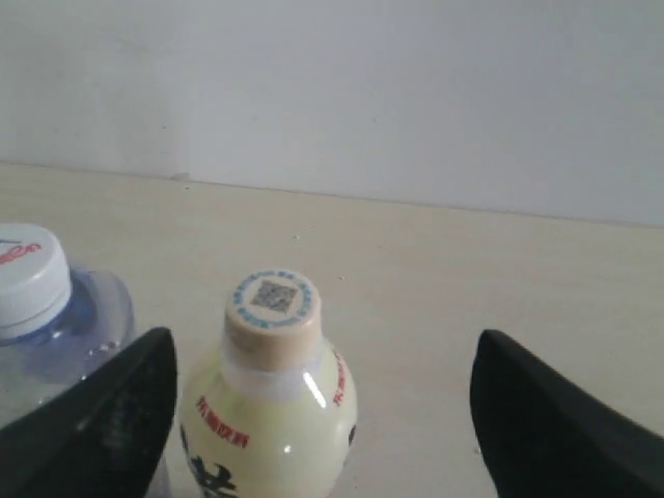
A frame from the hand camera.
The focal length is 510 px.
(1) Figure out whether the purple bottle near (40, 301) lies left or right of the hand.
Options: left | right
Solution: left
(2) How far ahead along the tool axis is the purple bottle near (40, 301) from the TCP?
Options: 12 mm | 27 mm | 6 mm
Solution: 27 mm
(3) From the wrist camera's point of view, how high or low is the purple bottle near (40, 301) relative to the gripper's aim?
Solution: Up: 3 mm.
